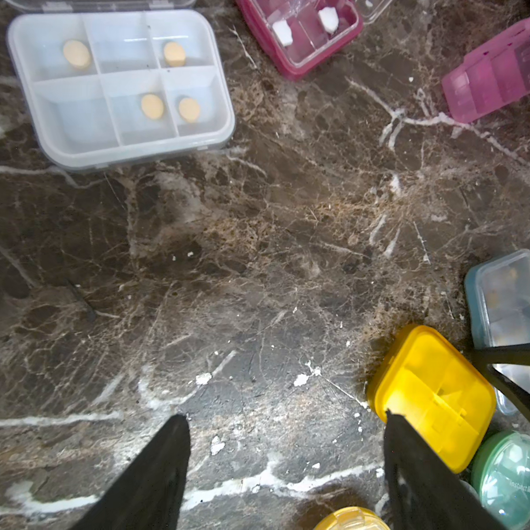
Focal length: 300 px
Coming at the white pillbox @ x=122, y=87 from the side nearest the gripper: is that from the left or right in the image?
right
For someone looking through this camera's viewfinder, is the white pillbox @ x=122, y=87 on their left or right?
left
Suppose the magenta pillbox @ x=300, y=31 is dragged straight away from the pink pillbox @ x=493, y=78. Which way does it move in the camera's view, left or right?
left
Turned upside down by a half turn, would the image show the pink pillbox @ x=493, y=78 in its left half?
yes
